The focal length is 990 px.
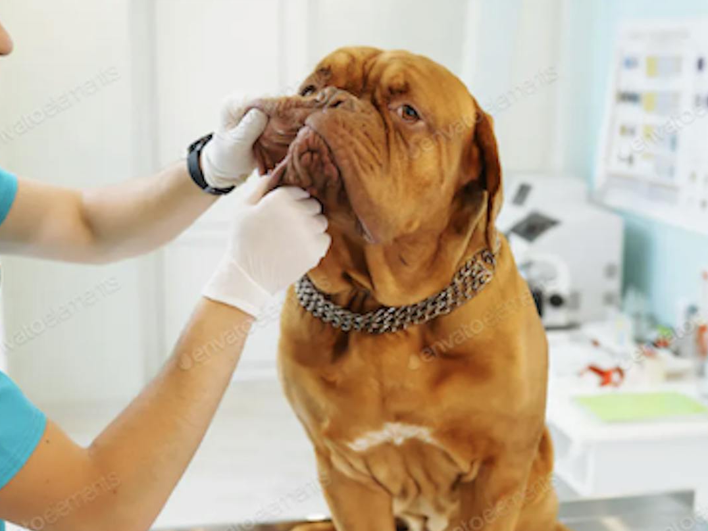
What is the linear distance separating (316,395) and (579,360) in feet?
7.64

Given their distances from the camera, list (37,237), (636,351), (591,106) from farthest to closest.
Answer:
(591,106) > (636,351) > (37,237)

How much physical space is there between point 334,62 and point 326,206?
0.55 feet

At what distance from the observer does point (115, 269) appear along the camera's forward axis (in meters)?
4.89

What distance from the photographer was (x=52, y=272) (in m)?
4.81

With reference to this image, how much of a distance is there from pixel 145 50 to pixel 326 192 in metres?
4.26

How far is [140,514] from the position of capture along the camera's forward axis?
42.6 inches

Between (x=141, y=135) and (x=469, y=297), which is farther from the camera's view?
(x=141, y=135)

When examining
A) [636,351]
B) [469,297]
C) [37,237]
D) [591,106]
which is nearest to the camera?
[469,297]

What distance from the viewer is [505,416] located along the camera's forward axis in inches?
46.9

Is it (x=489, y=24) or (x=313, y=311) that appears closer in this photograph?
(x=313, y=311)

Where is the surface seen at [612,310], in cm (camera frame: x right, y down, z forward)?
(97, 17, 388)

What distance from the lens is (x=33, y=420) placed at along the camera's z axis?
1.03m

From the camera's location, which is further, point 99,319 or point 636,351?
point 99,319

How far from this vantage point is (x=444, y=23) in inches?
200

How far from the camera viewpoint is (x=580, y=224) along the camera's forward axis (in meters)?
3.83

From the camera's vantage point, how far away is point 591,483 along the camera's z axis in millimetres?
2773

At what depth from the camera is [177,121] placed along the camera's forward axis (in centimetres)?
523

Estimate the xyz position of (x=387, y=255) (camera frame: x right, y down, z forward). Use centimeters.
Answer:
(4, -1, 113)

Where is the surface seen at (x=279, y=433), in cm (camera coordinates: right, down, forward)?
(-36, 82, 478)

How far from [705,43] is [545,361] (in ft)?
8.30

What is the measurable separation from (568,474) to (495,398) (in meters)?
1.87

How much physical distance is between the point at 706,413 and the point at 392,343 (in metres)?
1.94
